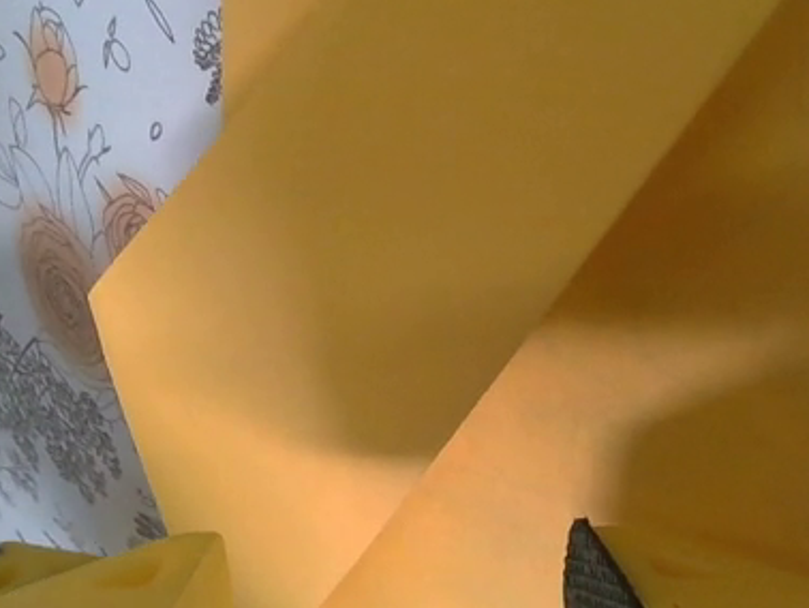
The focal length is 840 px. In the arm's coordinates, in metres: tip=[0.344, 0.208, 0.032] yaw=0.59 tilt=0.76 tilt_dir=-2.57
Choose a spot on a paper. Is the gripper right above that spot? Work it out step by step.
Paper: at (433, 153)
Where the gripper would land: (510, 477)
Gap right in the picture ~ -0.003 m
Gap up in the picture ~ 0.046 m
Picture right, in the arm's axes = (cos(yaw), sin(yaw)) = (cos(0.59), sin(0.59)) = (0.831, 0.556)
Picture up, in the arm's axes = (-sin(yaw), cos(yaw)) = (-0.556, 0.831)
Move = gap right * picture right + gap up * picture up = -0.003 * (0.831, 0.556) + 0.046 * (-0.556, 0.831) = (-0.028, 0.037) m
Goal = tip + move = (0.344, 0.208) + (-0.028, 0.037) = (0.316, 0.245) m
Distance to move = sqrt((-0.028)**2 + 0.037**2) = 0.046 m
Lined up (within 0.02 m)? 0.046 >= 0.02, so no
